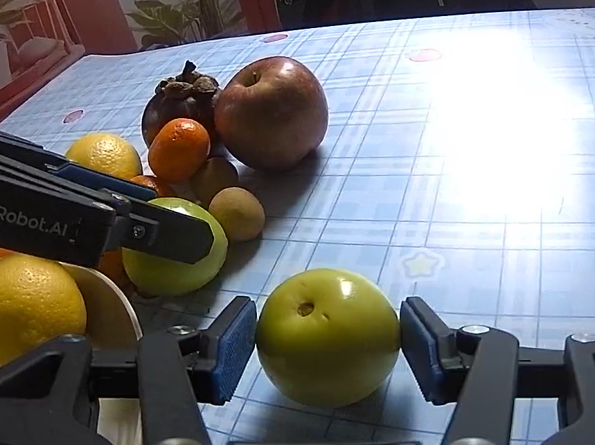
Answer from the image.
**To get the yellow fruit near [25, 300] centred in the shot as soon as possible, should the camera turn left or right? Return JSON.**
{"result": "left"}

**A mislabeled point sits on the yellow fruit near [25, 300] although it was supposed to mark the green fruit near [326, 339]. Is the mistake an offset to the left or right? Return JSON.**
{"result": "left"}

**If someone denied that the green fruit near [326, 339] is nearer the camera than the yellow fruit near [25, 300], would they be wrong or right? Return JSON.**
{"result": "wrong"}

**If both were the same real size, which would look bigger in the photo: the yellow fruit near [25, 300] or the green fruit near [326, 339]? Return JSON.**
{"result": "the green fruit"}

